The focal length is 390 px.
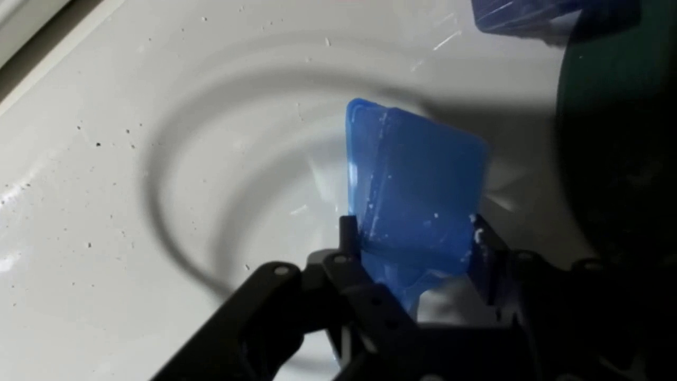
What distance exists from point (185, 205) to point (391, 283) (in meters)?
0.101

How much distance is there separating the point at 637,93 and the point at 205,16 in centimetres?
24.8

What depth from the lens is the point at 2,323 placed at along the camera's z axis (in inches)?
6.39

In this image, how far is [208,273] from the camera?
18.5 centimetres

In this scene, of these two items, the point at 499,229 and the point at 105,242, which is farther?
the point at 499,229

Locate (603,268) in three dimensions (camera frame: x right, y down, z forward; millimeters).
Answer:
(79, 23, 117)

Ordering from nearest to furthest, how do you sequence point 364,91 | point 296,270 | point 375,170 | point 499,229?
point 296,270 < point 375,170 < point 364,91 < point 499,229

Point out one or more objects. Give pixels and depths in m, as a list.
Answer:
- scoop [418,185]: 0.147 m

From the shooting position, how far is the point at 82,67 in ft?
0.546

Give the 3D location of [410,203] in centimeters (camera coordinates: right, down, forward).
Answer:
(2.6, 0.4, 14.6)

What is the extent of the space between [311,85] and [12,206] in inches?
5.48

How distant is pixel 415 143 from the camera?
0.487ft

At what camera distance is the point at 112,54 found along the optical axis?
0.555 ft

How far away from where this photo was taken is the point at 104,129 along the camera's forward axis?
0.555ft

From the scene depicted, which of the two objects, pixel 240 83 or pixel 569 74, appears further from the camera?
pixel 569 74

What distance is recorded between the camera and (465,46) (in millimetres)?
217

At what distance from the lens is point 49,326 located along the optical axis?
167 mm

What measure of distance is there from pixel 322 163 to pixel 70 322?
133 millimetres
